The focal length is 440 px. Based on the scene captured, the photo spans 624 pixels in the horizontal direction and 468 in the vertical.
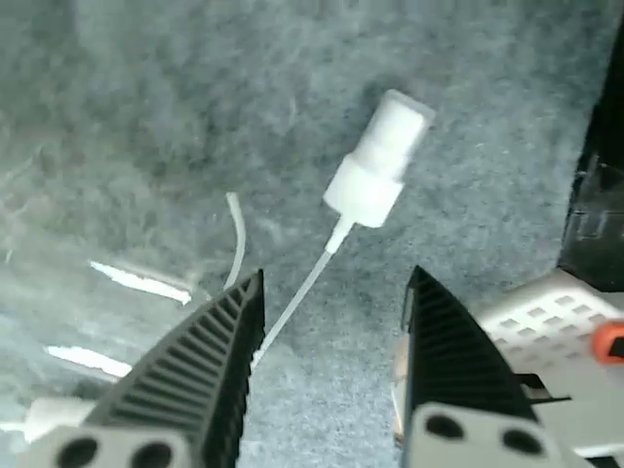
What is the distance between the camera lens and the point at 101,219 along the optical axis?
175 millimetres

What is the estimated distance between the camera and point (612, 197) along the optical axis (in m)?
0.167

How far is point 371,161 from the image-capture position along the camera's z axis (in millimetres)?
146

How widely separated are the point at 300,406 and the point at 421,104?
0.148 meters

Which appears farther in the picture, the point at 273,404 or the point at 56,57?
the point at 273,404

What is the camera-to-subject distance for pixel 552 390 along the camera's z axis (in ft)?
0.575

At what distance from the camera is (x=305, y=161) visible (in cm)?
16.3

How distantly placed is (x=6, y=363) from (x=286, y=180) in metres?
0.160

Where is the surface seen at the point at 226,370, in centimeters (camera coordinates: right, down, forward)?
(-1.8, 2.9, 9.5)

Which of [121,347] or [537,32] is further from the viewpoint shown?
[121,347]

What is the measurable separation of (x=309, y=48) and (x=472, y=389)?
0.384 feet

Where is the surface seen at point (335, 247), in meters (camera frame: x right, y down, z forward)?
(0.010, 0.005, 0.178)

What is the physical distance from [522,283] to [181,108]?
14.9 centimetres

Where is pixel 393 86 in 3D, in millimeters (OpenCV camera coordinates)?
(29, -52, 153)

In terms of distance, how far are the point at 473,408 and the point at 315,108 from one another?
0.111 meters

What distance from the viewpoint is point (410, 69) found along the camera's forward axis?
0.150m

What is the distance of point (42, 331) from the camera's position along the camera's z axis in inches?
7.77

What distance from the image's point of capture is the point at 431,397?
8.3 cm

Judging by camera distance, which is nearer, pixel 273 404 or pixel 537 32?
pixel 537 32

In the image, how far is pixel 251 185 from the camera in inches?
6.60

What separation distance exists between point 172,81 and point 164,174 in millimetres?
34
